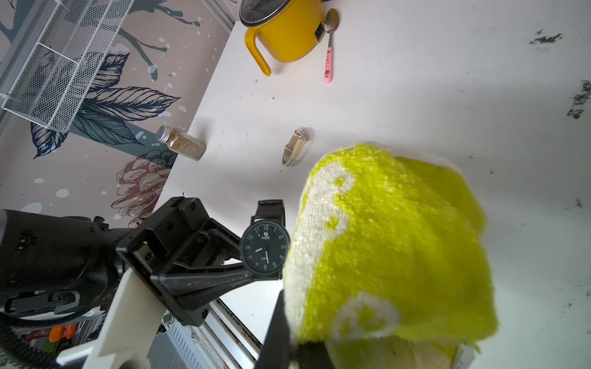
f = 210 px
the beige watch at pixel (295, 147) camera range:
414 millimeters
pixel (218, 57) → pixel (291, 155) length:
598 millimeters
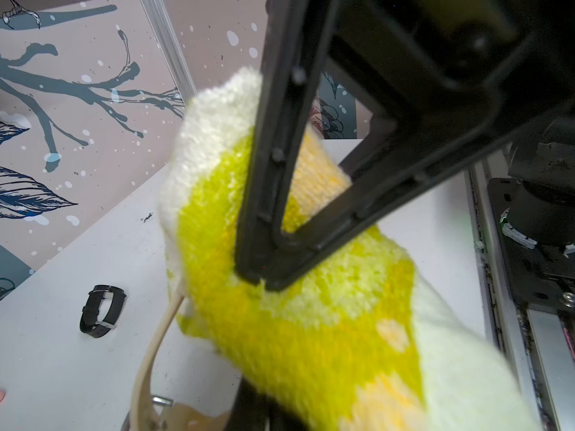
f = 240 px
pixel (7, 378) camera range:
293 millimeters
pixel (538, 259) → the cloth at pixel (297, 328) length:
349 millimeters
